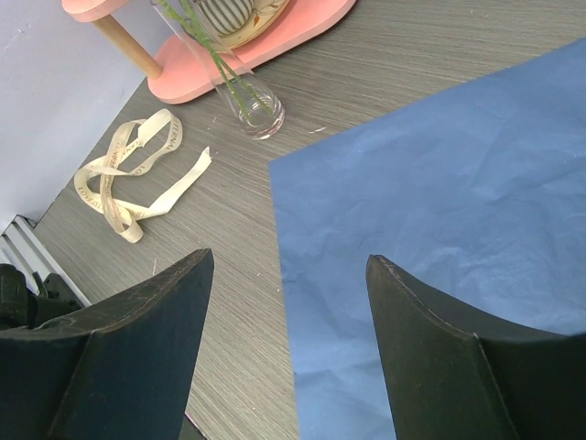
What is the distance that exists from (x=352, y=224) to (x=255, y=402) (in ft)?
0.708

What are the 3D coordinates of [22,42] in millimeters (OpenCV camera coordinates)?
(-449, -292, 586)

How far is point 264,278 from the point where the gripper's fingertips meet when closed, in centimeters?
27.9

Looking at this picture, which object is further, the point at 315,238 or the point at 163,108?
the point at 163,108

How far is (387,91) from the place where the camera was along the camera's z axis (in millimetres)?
451

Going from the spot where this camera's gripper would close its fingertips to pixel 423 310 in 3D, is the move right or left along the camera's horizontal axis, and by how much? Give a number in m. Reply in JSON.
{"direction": "right", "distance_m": 0.034}

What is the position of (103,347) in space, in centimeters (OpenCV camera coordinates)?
(-3.6, 2.4, 6.6)

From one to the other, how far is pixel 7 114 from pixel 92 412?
2.444ft

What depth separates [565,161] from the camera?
337 millimetres

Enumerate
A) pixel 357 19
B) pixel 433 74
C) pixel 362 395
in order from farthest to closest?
pixel 357 19 → pixel 433 74 → pixel 362 395

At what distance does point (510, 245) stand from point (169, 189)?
1.445 ft

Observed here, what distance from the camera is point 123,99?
722mm

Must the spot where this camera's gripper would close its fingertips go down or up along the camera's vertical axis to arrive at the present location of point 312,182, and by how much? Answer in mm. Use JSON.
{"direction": "up", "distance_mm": 63}

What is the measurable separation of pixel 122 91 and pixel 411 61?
0.578 m

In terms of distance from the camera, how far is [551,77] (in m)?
0.373

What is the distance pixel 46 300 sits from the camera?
0.483 meters

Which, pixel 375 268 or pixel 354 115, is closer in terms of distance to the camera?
pixel 375 268

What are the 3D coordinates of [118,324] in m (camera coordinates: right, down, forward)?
(-0.037, 0.022, 0.074)

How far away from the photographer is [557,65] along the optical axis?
375 millimetres

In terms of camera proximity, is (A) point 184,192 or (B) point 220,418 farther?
(A) point 184,192

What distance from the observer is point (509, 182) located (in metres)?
0.351

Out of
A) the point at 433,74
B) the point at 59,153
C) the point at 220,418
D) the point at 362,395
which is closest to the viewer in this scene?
the point at 362,395

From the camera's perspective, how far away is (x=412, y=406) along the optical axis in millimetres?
93

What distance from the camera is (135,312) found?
8.4 centimetres

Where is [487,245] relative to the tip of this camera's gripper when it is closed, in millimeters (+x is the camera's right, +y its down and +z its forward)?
(186, 6, 188)

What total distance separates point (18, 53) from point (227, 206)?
45.9 cm

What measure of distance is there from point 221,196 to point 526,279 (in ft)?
1.206
